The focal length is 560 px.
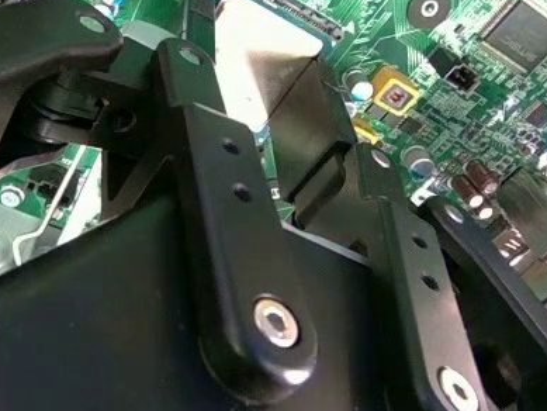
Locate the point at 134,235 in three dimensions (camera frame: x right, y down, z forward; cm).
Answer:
(-1.9, 0.4, 7.7)

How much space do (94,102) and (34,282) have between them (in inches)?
2.11

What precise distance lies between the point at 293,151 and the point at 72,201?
3.11 inches

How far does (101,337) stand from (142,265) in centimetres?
1.3

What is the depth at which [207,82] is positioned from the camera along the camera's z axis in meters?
0.108

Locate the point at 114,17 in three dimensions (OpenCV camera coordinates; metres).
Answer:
(-0.043, -0.051, 0.143)

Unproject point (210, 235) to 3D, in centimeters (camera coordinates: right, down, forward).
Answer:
(-0.9, 0.4, 7.6)

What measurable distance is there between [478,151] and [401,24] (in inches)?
2.20

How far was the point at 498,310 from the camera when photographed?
0.116 meters

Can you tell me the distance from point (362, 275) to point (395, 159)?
0.096 m

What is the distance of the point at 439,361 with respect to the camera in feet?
0.269

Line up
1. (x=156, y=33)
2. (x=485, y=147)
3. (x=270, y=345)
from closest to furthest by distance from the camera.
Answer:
(x=270, y=345), (x=156, y=33), (x=485, y=147)

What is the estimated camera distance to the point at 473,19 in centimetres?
15.8

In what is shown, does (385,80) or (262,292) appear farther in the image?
(385,80)

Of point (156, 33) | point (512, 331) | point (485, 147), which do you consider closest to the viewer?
point (512, 331)

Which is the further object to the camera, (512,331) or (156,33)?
(156,33)

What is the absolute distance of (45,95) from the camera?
0.102 meters

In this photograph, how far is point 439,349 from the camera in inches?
3.31

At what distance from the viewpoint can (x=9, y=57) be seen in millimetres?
84

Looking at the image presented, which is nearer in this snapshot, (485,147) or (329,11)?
(329,11)

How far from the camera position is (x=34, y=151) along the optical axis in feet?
0.353

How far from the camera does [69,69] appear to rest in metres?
0.099
